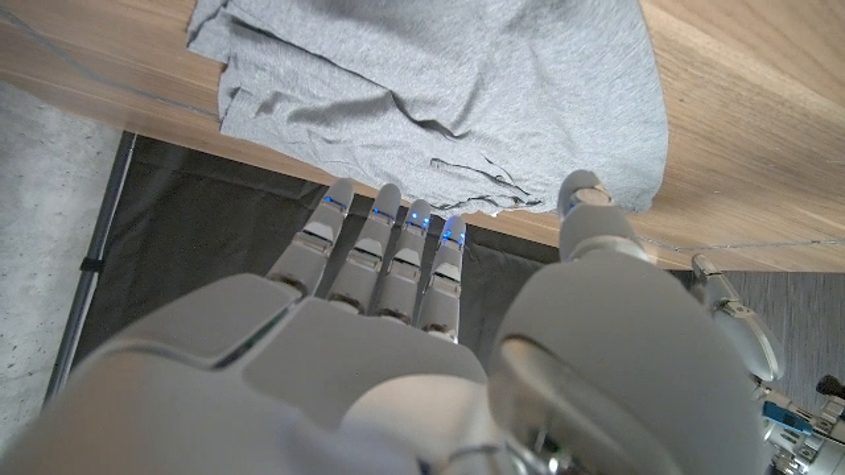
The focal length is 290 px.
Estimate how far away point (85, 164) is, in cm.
61.3
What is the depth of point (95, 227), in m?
0.600
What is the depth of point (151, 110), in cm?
47.0
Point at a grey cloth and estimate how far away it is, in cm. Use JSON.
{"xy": [458, 99], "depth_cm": 27.6}
